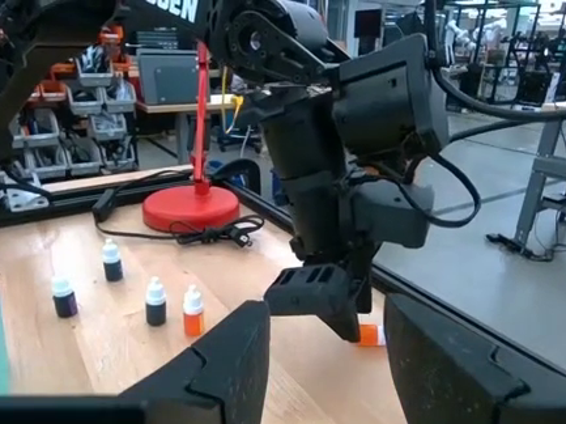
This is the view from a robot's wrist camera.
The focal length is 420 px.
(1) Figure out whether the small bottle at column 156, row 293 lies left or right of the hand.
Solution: left
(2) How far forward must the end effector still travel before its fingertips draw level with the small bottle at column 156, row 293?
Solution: 25.7 centimetres
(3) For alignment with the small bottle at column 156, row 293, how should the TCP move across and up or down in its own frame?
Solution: 13.4 centimetres left, 13.2 centimetres down
